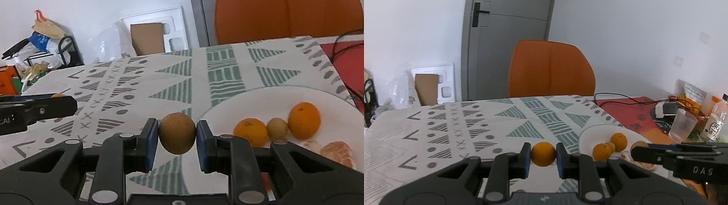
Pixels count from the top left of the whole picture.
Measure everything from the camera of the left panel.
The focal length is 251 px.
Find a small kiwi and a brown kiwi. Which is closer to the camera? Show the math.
Small kiwi: pixel (277, 128), depth ~ 25.9 cm
Brown kiwi: pixel (177, 133), depth ~ 12.3 cm
Comparison: 12.3 < 25.9
Closer: brown kiwi
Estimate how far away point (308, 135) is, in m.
0.248
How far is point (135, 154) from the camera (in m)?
0.093
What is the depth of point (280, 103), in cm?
29.4
